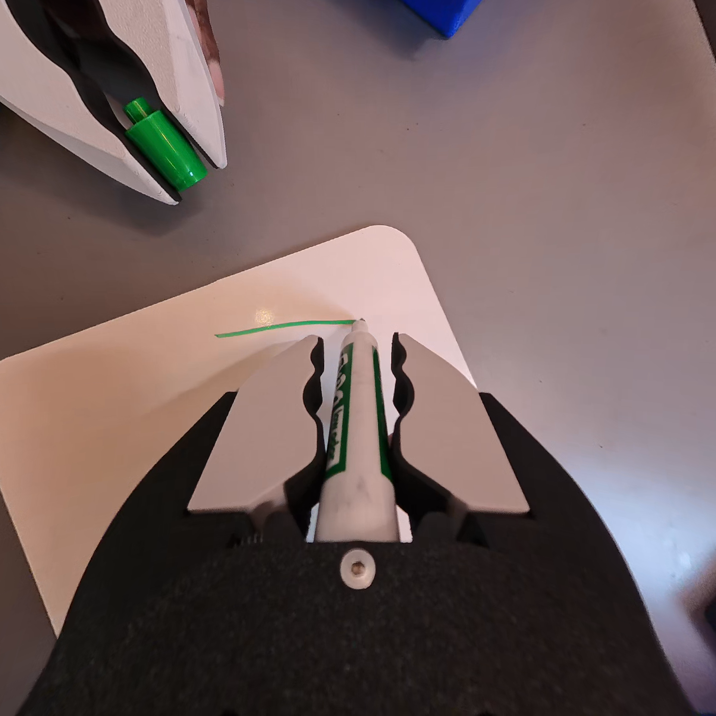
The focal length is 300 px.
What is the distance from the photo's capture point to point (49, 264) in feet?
0.494

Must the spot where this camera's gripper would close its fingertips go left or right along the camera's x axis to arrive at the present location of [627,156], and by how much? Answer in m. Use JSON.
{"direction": "right", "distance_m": 0.179}

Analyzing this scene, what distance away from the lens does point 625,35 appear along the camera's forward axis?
0.207m

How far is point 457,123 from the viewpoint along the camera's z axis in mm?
186

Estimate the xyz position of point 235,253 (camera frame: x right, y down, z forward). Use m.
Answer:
(-0.066, -0.056, 0.162)

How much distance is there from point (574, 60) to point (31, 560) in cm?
41.9

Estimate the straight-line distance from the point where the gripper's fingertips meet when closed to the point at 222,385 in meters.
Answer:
0.074

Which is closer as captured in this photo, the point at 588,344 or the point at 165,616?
the point at 165,616

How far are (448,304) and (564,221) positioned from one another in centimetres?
9.6

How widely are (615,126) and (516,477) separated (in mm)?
261

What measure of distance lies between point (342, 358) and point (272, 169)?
124 millimetres

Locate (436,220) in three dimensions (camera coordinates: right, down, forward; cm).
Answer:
(4.6, -8.1, 17.9)

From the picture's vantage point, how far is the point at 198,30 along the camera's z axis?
0.124 meters

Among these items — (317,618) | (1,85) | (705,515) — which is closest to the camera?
(317,618)

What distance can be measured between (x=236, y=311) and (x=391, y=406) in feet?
0.317

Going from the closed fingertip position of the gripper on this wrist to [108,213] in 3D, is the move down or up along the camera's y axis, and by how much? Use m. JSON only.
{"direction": "up", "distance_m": 0.067}

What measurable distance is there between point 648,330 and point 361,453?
0.716 ft

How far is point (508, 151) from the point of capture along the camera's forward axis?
18.9 centimetres

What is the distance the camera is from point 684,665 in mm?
171

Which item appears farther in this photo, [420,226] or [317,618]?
[420,226]

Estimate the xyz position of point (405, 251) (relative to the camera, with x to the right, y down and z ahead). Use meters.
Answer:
(0.027, -0.061, 0.173)

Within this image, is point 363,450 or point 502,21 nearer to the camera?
point 363,450

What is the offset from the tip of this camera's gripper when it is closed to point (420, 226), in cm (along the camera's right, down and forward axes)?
(3.7, -7.0, 3.3)

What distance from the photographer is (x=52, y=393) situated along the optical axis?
145 millimetres

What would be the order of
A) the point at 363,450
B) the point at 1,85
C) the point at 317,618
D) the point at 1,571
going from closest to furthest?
the point at 317,618, the point at 363,450, the point at 1,85, the point at 1,571

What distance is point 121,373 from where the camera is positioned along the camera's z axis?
0.490 feet

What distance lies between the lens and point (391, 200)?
176 mm
